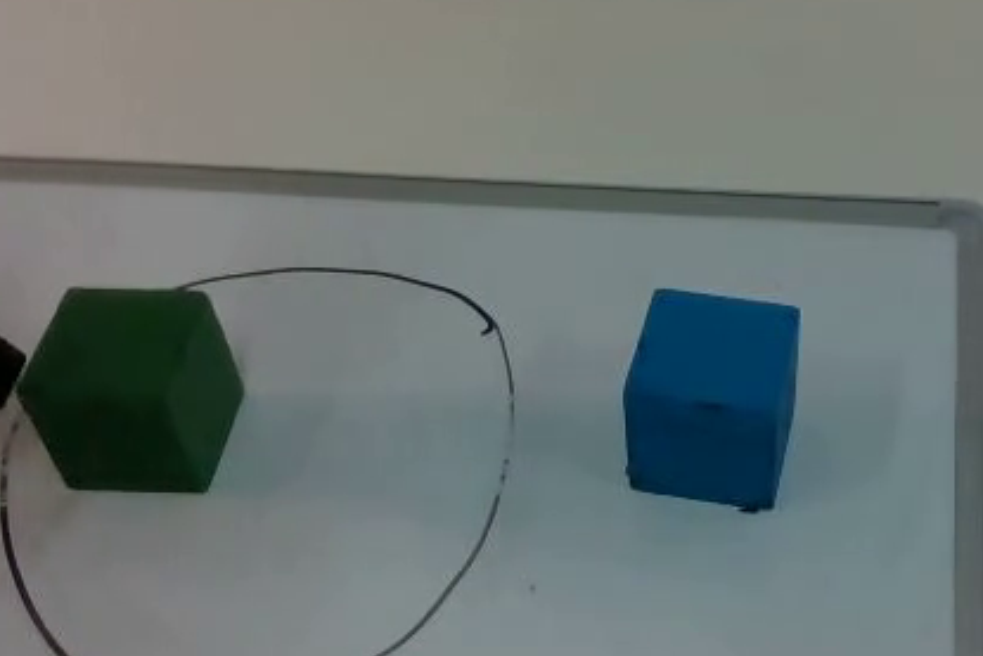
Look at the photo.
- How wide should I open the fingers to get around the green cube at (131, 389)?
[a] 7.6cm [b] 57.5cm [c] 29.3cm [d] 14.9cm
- [a]
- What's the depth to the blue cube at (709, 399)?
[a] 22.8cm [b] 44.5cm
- [b]
